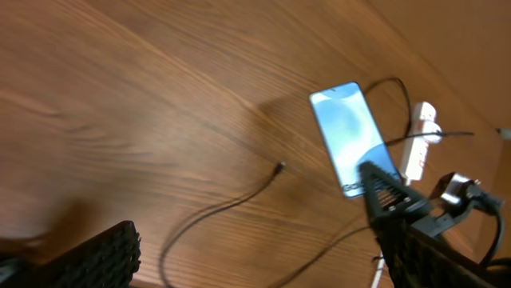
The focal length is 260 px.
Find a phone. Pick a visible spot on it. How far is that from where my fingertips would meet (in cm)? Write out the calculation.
Where the fingertips would meet: pixel (253, 236), depth ≈ 9.5 cm
Phone: pixel (352, 137), depth ≈ 35.5 cm
Ahead = object depth - fingertip depth = 35.5 - 9.5 = 26.0 cm
Right of the fingertips ≈ 13.3 cm
Down from the fingertips ≈ -4.4 cm
Total distance = sqrt(ahead^2 + right^2 + down^2) = sqrt(26.0^2 + 13.3^2 + (-4.4)^2) = 29.5 cm
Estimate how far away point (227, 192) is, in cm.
48.3
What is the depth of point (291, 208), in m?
0.54
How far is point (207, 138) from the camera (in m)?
0.47
